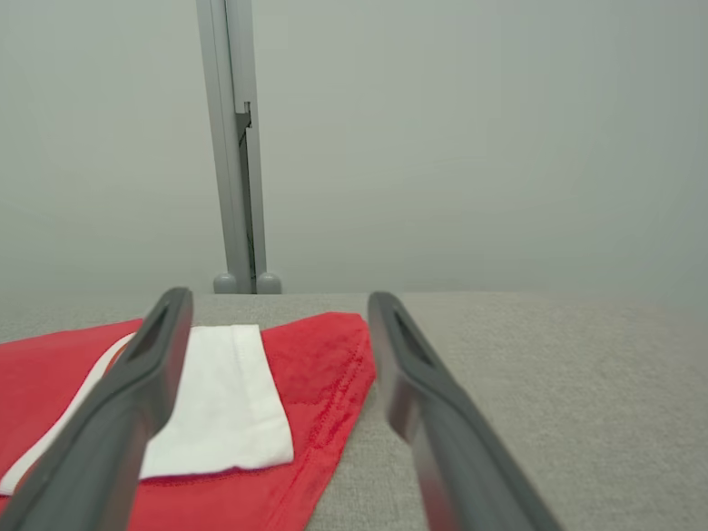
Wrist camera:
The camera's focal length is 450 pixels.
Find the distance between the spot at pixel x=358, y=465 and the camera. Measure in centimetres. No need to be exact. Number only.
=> 22
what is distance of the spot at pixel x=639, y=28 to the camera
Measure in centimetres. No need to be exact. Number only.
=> 59
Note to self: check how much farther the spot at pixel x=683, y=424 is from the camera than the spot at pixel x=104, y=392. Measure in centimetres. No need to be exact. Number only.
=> 20
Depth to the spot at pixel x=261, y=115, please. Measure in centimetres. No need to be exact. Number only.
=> 60
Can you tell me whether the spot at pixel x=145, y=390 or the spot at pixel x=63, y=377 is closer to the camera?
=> spot at pixel x=145, y=390
